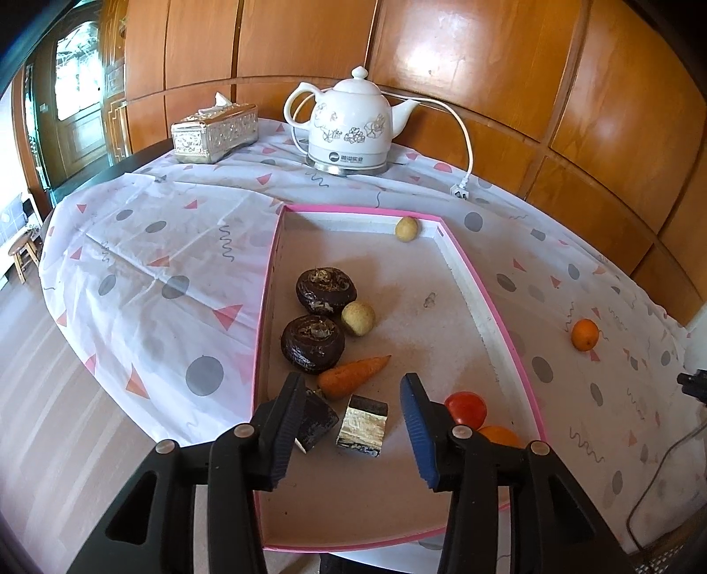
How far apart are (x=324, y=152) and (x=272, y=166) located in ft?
0.307

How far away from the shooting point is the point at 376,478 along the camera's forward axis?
0.141 meters

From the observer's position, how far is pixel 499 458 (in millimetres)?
64

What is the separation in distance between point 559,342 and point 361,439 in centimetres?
26.2

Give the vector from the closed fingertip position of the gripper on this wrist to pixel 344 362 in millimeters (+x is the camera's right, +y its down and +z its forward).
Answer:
(-5, 4, 60)

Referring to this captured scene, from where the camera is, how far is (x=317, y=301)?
0.200 meters

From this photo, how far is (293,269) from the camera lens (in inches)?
9.72

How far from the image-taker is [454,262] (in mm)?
272

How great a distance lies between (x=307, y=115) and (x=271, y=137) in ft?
0.322

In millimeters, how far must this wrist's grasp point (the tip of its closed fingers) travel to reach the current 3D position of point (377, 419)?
30

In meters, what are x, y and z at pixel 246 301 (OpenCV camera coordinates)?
(-0.088, -0.005, 0.217)

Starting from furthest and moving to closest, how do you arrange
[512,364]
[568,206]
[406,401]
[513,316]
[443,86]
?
[568,206] → [443,86] → [513,316] → [512,364] → [406,401]

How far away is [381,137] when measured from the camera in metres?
0.382

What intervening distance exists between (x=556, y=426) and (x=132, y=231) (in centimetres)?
53.0

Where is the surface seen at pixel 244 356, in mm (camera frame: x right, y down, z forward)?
(-77, 36, 184)

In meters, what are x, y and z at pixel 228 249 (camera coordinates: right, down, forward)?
(-0.129, -0.061, 0.260)

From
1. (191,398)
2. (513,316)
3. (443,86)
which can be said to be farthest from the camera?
(443,86)

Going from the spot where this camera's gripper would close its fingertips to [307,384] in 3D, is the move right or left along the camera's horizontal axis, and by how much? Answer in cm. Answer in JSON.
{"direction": "left", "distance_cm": 2.9}

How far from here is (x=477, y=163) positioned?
17.72 inches

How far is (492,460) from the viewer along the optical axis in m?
0.060

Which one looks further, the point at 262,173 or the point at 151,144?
the point at 151,144

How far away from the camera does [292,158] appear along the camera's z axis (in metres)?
0.444

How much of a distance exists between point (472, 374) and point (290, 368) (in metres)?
0.141

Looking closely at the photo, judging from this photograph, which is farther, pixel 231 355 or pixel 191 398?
pixel 231 355

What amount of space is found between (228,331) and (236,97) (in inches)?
27.83

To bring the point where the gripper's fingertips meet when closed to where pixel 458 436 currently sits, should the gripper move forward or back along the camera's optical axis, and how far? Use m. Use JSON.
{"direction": "back", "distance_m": 0.059}

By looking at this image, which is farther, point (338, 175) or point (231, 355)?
point (338, 175)
